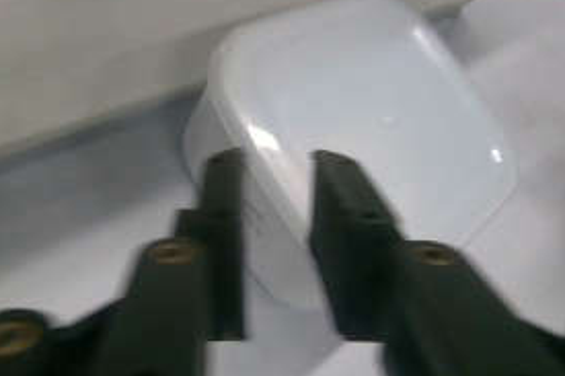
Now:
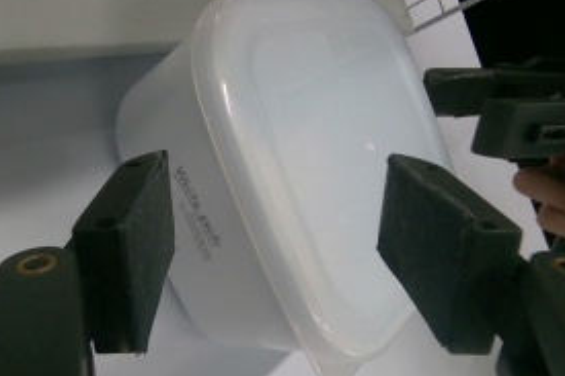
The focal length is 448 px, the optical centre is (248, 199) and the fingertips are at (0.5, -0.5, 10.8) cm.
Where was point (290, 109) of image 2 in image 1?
[300, 106]
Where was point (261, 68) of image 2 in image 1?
[267, 82]
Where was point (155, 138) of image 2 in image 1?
[208, 151]
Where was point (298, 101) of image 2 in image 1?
[308, 98]
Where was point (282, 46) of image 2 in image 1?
[285, 59]
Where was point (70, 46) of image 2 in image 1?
[137, 100]
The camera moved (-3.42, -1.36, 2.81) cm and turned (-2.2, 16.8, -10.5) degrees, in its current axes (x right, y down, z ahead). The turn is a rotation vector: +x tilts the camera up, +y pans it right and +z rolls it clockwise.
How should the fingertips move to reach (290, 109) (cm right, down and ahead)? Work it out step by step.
Match in image 1: (300, 106)
Lens distortion: small
Without the rotation = (300, 106) rotated by (2.2, -16.8, 10.5) degrees = (186, 87)
Parallax in x = 186 - 290 = -104 px
Pixels from centre = 186 - 248 = -62 px
Depth = (focal length * move right - pixels from centre * move ahead) / parallax = (448 * (-3.42) - (-62) * 2.81) / (-104) = (-1532.16 - (-174.22)) / (-104) = -1357.94 / (-104) = 13.1 cm
Right of the camera = (x - centre x) * depth / focal length = (290 - 248) * 13.1 / 448 = 1.2 cm
Down from the camera = (y - centre y) * depth / focal length = (109 - 199) * 13.1 / 448 = -2.6 cm
From the fingertips = (right, down, depth) - fingertips = (1.2, -2.6, 13.1) - (0.5, -0.5, 10.8) = (0.7, -2.1, 2.3) cm
Would closing now pinch that exact spot? no
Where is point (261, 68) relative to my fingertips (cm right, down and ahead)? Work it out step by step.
Match in image 1: (267, 82)
Lens distortion: small
Without the rotation = (267, 82) rotated by (2.2, -16.8, 10.5) degrees = (157, 54)
Parallax in x = 157 - 261 = -104 px
Pixels from centre = 157 - 248 = -91 px
Depth = (focal length * move right - pixels from centre * move ahead) / parallax = (448 * (-3.42) - (-91) * 2.81) / (-104) = (-1532.16 - (-255.71)) / (-104) = -1276.45 / (-104) = 12.3 cm
Right of the camera = (x - centre x) * depth / focal length = (261 - 248) * 12.3 / 448 = 0.4 cm
Down from the camera = (y - centre y) * depth / focal length = (68 - 199) * 12.3 / 448 = -3.6 cm
From the fingertips = (right, down, depth) - fingertips = (0.4, -3.6, 12.3) - (0.5, -0.5, 10.8) = (-0.1, -3.1, 1.5) cm
Would closing now pinch that exact spot? no
